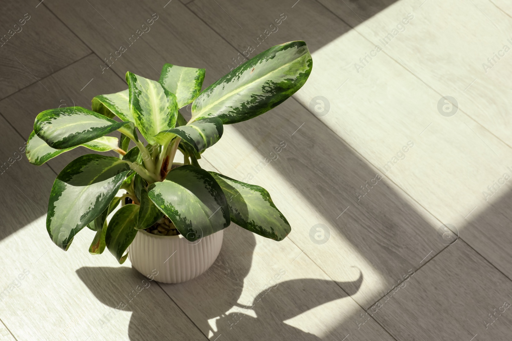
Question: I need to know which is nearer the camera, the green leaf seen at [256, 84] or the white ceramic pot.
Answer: The green leaf.

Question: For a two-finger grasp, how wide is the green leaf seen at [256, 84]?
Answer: 6.9cm.

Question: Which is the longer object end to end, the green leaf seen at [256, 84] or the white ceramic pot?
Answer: The green leaf.

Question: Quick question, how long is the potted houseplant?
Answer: 41.1cm.

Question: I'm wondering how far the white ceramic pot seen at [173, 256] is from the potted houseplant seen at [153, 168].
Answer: 16.4cm.

